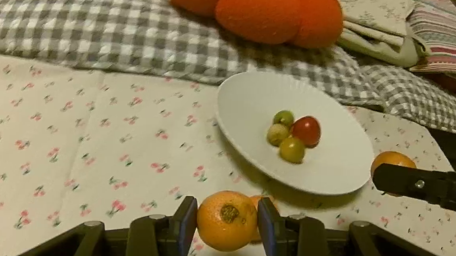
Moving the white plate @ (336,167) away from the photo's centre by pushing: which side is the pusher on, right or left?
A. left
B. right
A
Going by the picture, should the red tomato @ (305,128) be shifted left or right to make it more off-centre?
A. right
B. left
A
